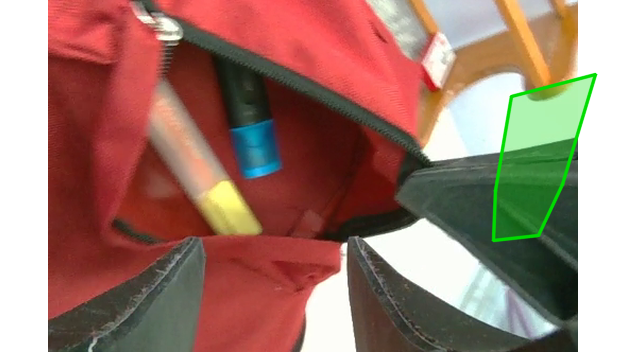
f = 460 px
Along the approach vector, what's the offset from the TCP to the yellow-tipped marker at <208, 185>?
0.081 metres
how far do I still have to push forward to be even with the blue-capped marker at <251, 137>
0.121 metres
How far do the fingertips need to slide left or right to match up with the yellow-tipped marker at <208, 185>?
left: 0.040 metres
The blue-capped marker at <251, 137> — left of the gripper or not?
yes
